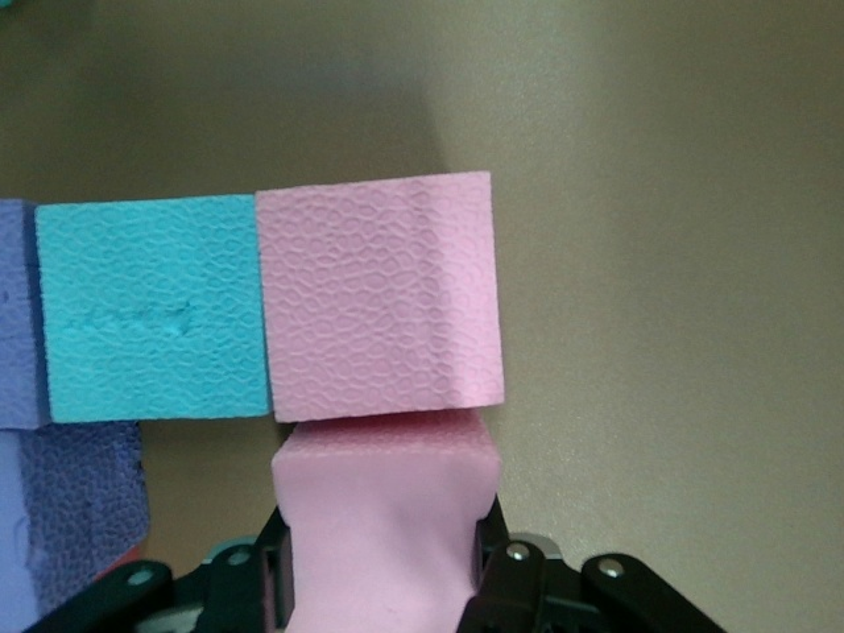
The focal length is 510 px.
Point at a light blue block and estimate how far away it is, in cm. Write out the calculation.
Location: (150, 282)
Edge pixels: (144, 200), (160, 417)
Span in pixels = √((160 - 144)² + (417 - 200)²) = 218 px
Real span ≈ 5.7 cm
Distance from the camera = focal length · real span / span in pixels = 510 · 5.7 / 218 = 13.3 cm
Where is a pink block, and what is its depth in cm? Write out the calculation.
Location: (379, 269)
Edge pixels: (372, 182), (390, 412)
Span in pixels = √((390 - 372)² + (412 - 182)²) = 231 px
Real span ≈ 5.9 cm
Distance from the camera = focal length · real span / span in pixels = 510 · 5.9 / 231 = 13.0 cm
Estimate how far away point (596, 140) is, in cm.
18.9
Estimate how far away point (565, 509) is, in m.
0.196
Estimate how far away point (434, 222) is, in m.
0.129
